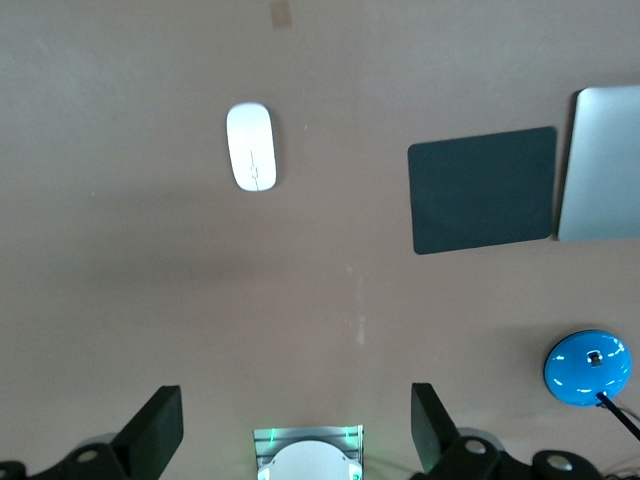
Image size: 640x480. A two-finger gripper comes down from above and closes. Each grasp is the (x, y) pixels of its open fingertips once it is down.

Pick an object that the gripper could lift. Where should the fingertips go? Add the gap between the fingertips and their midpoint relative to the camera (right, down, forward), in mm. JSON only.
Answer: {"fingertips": [[223, 150], [281, 144]], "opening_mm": 78, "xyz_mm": [-94, -129, 516]}

